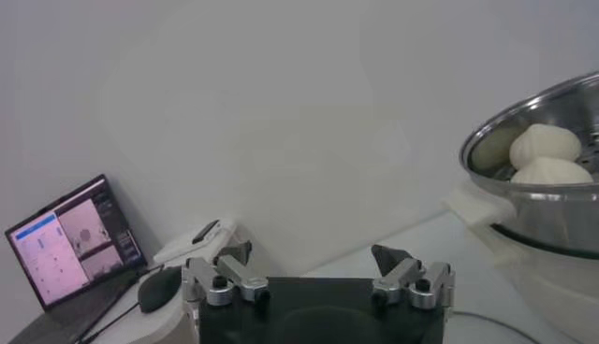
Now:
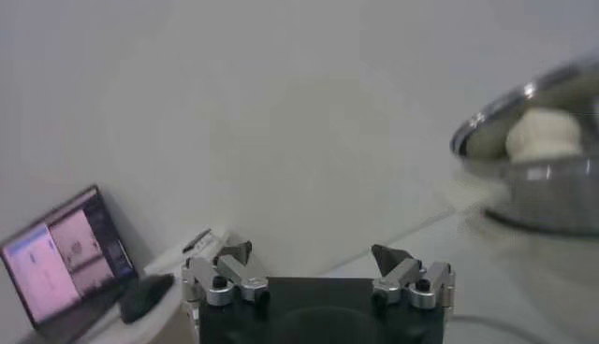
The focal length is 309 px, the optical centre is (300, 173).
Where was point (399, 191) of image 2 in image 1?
[401, 187]
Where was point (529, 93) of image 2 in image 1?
[532, 105]
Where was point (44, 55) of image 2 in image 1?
[49, 43]
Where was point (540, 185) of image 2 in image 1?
[541, 207]
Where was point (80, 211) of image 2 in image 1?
[89, 200]
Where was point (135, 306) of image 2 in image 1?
[151, 295]
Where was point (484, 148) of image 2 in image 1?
[490, 153]
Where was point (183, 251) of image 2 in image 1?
[193, 242]
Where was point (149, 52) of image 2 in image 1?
[157, 44]
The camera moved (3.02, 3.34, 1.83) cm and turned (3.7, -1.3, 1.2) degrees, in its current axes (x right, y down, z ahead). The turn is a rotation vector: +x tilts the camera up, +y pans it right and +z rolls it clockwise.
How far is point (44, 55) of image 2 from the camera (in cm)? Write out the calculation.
Same point in image 1: (49, 43)
Lens distortion: small
With the camera's turn undone = (49, 43) rotated by (-3.7, 1.3, -1.2) degrees = (64, 73)
Parallax in x = 64 − 44 = 20 px
Pixels from centre = 64 − 300 = -236 px
Depth = (focal length × move right − pixels from centre × move ahead) / parallax = (309 × 3.02 − (-236) × 1.83) / 20 = (933.18 − (-431.88)) / 20 = 1365.06 / 20 = 68.3 cm
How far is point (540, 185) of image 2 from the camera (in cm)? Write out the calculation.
Same point in image 1: (541, 207)
Lens distortion: small
With the camera's turn undone = (541, 207) rotated by (-3.7, 1.3, -1.2) degrees = (556, 223)
Parallax in y = 223 − 185 = 38 px
Pixels from centre = 223 − 173 = 50 px
Depth = (focal length × move down − pixels from centre × move ahead) / parallax = (309 × 3.34 − 50 × 1.83) / 38 = (1032.06 − 91.5) / 38 = 940.56 / 38 = 24.8 cm
